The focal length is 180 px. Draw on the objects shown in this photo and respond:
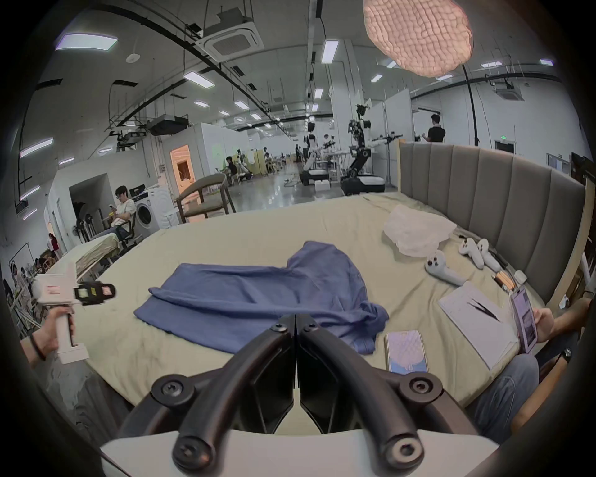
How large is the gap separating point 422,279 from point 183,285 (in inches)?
28.01

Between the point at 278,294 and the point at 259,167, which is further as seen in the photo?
the point at 259,167

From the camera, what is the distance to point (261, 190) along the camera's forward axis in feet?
15.840

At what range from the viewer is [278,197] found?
367.8 cm

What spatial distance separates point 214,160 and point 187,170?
4.648 feet

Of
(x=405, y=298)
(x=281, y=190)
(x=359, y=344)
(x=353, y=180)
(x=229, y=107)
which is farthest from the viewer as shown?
(x=229, y=107)

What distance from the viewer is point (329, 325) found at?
1.040 ft

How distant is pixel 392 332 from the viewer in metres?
0.279

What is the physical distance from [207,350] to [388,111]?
3828 mm

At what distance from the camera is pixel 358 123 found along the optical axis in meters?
2.145

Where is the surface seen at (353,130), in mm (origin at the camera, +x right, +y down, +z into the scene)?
(855, -1681, 2315)

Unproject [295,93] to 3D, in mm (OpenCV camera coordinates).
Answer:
(-125, -6583, 6216)

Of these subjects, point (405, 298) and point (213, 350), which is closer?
point (213, 350)

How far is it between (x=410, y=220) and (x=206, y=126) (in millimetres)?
8277

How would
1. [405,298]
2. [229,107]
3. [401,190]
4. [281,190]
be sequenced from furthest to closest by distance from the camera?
1. [229,107]
2. [281,190]
3. [401,190]
4. [405,298]

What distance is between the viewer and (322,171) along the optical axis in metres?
3.936

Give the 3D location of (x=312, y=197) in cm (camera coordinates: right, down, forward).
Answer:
(25.4, -77.3, 321.0)

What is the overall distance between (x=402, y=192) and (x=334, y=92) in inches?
229.59

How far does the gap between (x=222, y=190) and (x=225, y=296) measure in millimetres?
1574

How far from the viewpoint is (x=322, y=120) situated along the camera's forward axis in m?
6.542

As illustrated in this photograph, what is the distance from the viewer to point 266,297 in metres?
0.415

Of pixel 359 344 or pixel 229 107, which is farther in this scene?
pixel 229 107

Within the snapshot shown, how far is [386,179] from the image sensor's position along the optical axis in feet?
10.716
